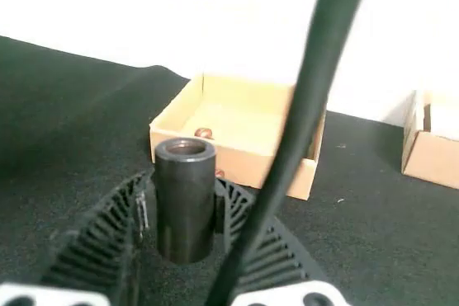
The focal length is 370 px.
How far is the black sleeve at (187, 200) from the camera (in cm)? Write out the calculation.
True size ≈ 1.8 cm
Edge pixels: (156, 200), (215, 201)
Apparent size = sqrt((215 - 156)^2 + (201 - 200)^2) = 59 px
Depth = focal length * true size / apparent size = 370 * 1.8 / 59 = 11.3 cm
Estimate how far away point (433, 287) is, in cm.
24.9
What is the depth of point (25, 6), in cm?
57.9
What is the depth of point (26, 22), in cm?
59.4
